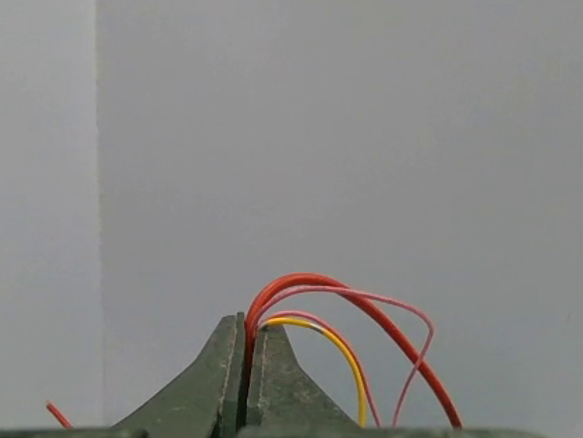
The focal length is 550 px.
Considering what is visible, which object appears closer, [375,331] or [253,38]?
[253,38]

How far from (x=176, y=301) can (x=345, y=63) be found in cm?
38.9

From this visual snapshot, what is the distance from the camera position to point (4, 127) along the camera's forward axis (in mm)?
499

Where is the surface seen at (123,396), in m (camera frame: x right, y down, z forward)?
(-0.262, 0.277, 0.821)

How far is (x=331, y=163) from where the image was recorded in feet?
2.263

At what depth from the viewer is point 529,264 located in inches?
28.08

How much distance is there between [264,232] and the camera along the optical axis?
0.723m

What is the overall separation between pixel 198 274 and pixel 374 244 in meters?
0.242

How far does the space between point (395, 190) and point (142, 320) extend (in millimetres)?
399

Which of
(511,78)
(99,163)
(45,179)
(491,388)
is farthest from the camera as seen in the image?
(491,388)

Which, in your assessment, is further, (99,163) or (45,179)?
(99,163)

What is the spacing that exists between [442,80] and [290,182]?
21.5 centimetres

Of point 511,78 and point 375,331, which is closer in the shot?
point 511,78

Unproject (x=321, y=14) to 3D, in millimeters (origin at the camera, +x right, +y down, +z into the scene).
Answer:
(33, -229, 638)

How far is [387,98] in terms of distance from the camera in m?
0.661

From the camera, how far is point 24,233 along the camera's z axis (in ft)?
1.800

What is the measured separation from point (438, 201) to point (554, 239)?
0.515 feet

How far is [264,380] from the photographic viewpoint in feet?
0.316

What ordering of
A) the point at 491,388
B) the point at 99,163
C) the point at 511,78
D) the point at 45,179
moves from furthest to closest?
the point at 491,388
the point at 99,163
the point at 511,78
the point at 45,179

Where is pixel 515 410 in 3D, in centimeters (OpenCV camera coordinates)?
(32.7, 28.0, 78.1)

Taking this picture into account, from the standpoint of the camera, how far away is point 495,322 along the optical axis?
2.434 ft

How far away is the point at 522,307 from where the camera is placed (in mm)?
733

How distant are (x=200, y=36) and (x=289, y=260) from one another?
297 mm
